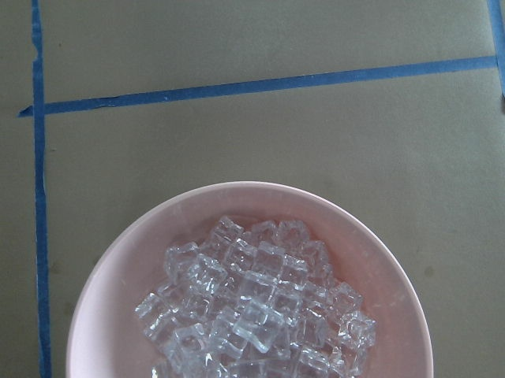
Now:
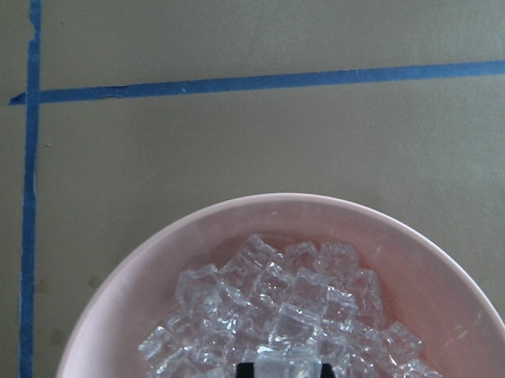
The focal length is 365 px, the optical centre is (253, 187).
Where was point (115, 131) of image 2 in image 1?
[110, 136]
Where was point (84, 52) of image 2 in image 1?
[80, 69]
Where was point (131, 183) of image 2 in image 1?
[125, 179]
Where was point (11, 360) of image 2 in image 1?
[32, 329]
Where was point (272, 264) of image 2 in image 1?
[239, 240]
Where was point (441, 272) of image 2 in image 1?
[360, 236]
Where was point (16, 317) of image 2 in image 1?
[34, 294]
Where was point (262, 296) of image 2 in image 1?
[232, 265]
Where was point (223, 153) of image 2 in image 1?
[201, 151]
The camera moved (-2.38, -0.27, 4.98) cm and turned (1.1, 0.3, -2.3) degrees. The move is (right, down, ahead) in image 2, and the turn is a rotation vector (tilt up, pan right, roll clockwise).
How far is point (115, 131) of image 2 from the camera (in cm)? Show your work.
In image 1: (110, 136)
Lens distortion: small
With the camera's turn undone = (110, 136) rotated by (-1.1, -0.3, 2.3) degrees = (110, 137)
Parallax in y = 137 - 131 = 6 px, too small to triangulate
Depth ≈ 27.1 cm
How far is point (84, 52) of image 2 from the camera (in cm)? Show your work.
In image 1: (80, 69)
Lens distortion: small
With the camera's turn undone = (80, 69) rotated by (-1.1, -0.3, 2.3) degrees = (83, 70)
Parallax in y = 70 - 52 = 18 px
Pixels from centre = 70 - 187 = -117 px
Depth = (focal length · move down - pixels from centre · move ahead) / parallax = (365 · (-0.27) - (-117) · 4.98) / 18 = (-98.55 - (-582.66)) / 18 = 484.11 / 18 = 26.9 cm
